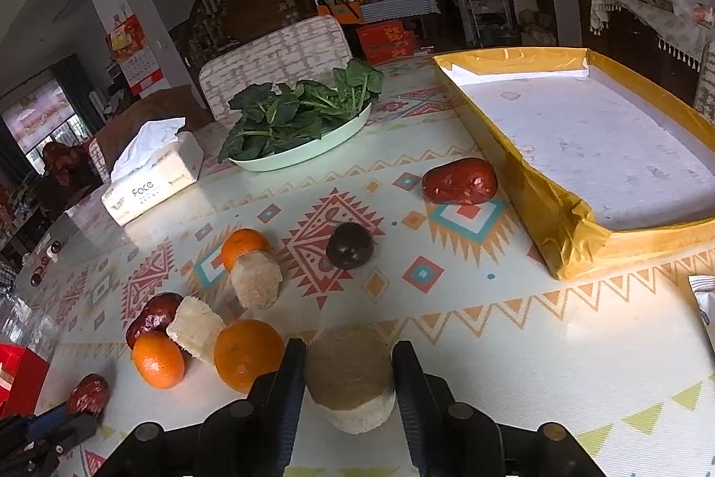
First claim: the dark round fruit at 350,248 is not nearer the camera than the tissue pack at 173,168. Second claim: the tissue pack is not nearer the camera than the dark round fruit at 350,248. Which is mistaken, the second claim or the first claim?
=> The first claim
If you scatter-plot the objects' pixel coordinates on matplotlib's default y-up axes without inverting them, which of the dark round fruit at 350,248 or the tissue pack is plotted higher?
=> The dark round fruit
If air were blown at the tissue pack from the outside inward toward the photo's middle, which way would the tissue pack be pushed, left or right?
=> Right
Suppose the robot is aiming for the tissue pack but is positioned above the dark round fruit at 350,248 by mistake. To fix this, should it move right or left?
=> Left
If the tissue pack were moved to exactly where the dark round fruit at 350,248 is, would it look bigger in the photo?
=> Yes
